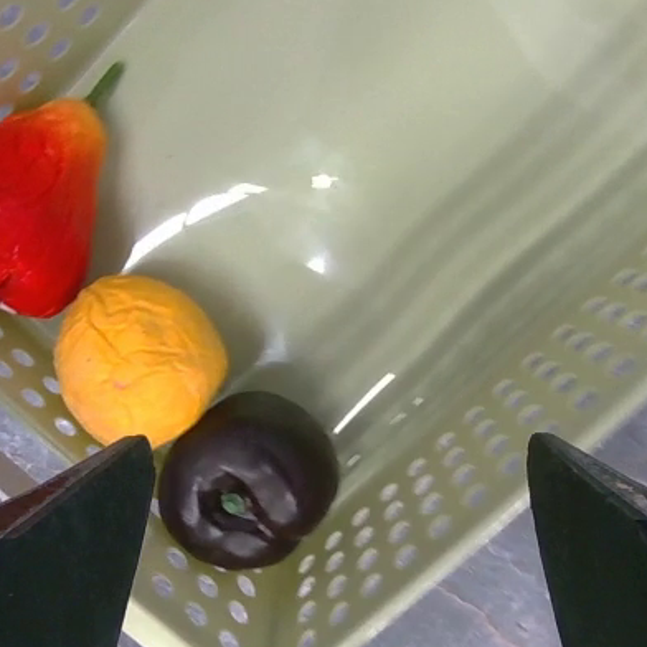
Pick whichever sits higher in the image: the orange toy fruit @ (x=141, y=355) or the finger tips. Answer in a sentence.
In the image, the orange toy fruit @ (x=141, y=355) appears higher than the finger tips.
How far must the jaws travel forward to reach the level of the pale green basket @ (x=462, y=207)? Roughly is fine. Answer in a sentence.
The gripper's remaining advance to be level with the pale green basket @ (x=462, y=207) is 0.12 m.
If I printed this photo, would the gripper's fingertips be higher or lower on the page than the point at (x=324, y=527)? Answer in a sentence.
In the photo, the gripper's fingertips appear higher than the point at (x=324, y=527).
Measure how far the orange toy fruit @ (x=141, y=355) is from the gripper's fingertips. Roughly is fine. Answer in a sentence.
The distance from the fingertips to the orange toy fruit @ (x=141, y=355) is 0.09 m.
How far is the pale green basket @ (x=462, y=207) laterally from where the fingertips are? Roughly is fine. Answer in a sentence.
Laterally, the pale green basket @ (x=462, y=207) lies away from the gripper tips by 0.05 m to the right.
